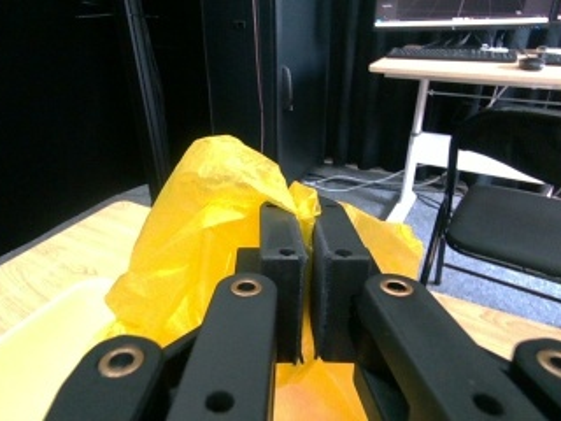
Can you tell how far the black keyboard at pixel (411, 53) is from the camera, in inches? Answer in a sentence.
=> The black keyboard at pixel (411, 53) sits 57.2 inches from the camera.
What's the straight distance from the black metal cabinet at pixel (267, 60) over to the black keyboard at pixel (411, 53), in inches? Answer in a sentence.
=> From the black metal cabinet at pixel (267, 60) to the black keyboard at pixel (411, 53) it is 21.9 inches.
